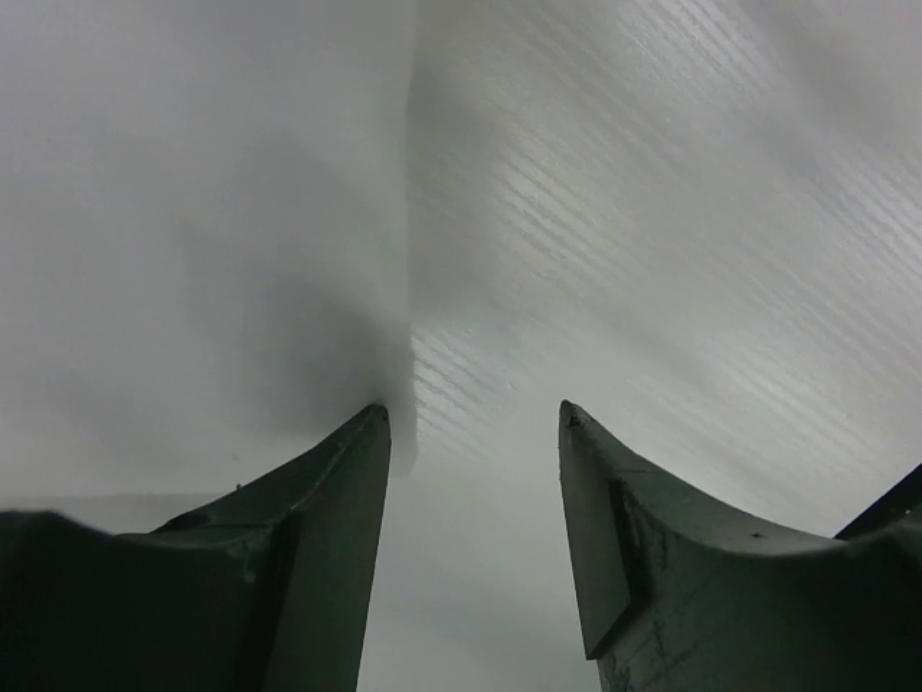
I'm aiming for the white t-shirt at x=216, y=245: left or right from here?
Left.
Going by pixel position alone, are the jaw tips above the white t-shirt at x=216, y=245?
No.
